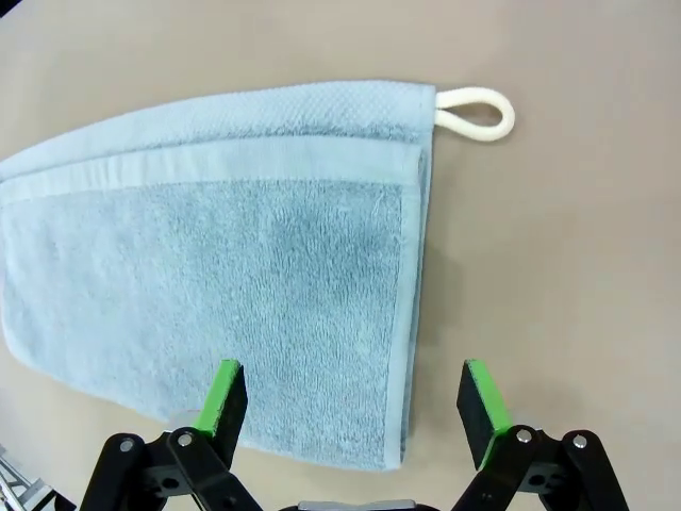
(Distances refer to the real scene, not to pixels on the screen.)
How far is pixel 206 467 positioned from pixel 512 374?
5.44 inches

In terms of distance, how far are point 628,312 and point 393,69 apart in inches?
5.83

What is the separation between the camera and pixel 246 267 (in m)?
0.177

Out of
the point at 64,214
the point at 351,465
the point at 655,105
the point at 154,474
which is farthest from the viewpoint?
the point at 64,214

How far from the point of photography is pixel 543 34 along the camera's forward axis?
12.1 centimetres

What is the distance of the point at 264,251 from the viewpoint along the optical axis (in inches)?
6.82

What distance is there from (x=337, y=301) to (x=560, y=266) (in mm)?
98

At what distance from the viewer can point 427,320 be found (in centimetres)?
16.6

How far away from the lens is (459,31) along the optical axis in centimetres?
13.0

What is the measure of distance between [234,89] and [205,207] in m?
0.057

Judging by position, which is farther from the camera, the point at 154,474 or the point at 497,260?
the point at 497,260

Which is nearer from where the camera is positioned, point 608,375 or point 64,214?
point 608,375

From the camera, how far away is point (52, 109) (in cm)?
19.3

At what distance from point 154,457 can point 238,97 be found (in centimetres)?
14.7

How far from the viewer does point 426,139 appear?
0.471 ft

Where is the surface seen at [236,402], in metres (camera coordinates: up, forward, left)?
(-0.046, 0.116, 0.034)

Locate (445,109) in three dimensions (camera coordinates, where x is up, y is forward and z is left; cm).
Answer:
(6.1, 14.2, -4.1)

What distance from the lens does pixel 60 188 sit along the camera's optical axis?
0.201 m

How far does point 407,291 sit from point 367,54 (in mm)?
100

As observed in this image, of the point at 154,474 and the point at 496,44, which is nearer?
the point at 154,474

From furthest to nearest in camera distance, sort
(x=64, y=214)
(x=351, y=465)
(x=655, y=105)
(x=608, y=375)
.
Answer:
(x=64, y=214) → (x=351, y=465) → (x=608, y=375) → (x=655, y=105)

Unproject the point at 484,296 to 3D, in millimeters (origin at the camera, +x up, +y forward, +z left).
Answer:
(-15, 157, -61)

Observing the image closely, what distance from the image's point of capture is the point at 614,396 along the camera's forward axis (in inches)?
5.93
